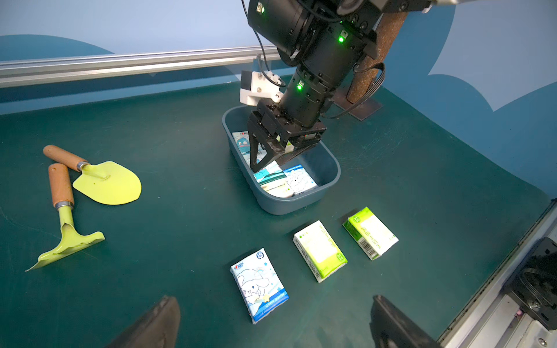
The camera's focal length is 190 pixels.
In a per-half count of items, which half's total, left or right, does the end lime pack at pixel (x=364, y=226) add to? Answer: right
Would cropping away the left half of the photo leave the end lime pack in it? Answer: yes
